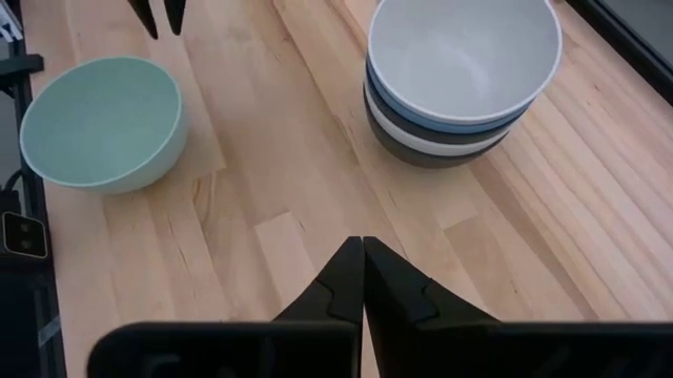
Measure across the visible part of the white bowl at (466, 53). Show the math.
True span ≈ 14.5 cm
Opposite edges: (371, 62), (558, 62)
Span in the image = 558 - 371 = 187 px
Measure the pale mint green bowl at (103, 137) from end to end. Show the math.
True span ≈ 15.1 cm
Opposite edges: (22, 124), (185, 124)
Span in the image = 185 - 22 = 163 px
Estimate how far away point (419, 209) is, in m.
0.36
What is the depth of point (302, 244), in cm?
35.2
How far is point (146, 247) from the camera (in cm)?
35.1
